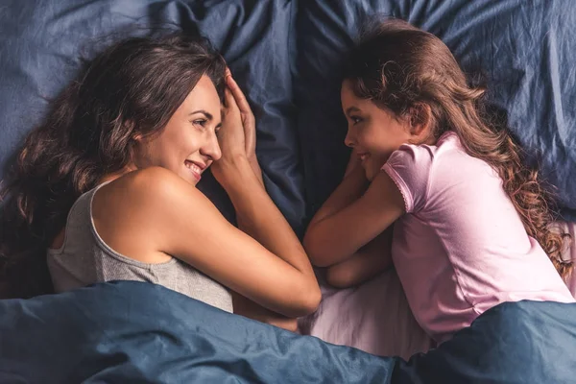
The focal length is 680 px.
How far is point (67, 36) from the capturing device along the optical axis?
4.87ft

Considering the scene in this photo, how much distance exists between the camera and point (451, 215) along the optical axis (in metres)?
1.29

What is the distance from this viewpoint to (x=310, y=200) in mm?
1548

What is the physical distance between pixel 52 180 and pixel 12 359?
1.27 ft

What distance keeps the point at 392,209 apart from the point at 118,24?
0.73 meters

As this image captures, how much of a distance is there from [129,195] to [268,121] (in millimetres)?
475

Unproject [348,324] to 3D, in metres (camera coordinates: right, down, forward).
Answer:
(0.13, 0.28, 1.42)

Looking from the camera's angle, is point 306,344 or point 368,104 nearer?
point 306,344

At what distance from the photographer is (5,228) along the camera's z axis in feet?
4.60

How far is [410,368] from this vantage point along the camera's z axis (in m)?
1.16

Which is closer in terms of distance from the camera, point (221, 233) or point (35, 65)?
point (221, 233)

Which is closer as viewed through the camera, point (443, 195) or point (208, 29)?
point (443, 195)

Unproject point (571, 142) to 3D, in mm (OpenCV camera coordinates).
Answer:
(598, -104, 1429)

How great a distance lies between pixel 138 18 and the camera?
5.04 feet

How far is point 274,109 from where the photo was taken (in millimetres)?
1537

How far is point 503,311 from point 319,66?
681 mm

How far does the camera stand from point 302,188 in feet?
5.09

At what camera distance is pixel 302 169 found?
156 cm

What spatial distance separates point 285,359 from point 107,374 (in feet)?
0.93

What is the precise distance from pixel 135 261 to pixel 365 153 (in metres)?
0.54

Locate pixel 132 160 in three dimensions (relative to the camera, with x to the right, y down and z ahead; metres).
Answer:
(-0.31, -0.06, 1.34)
